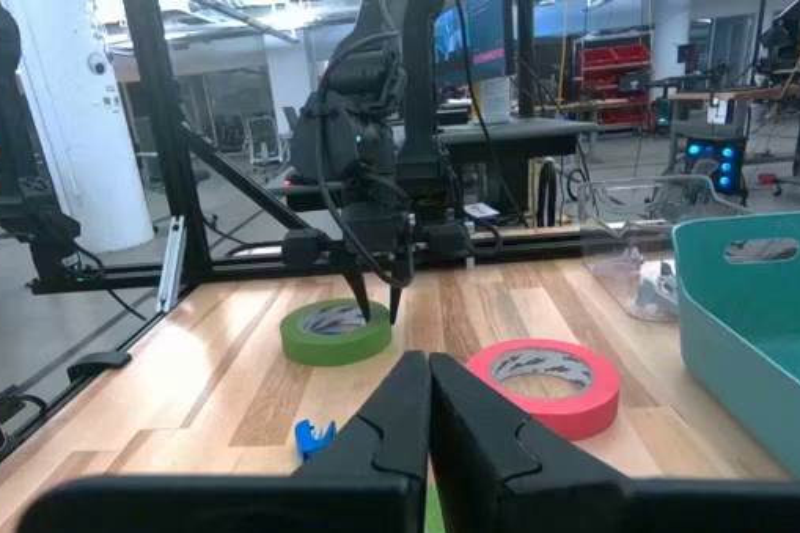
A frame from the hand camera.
If the green tape roll at <318, 345> shifted slightly left in the frame, would the horizontal distance between the green tape roll at <318, 345> and the pink tape roll at <579, 415> shrink?
[1] yes [2] no
Answer:
[2] no
If someone said the camera shows the pink tape roll at <579, 415> on the gripper's right, would you agree or disagree?
[1] disagree [2] agree
Answer:
[2] agree
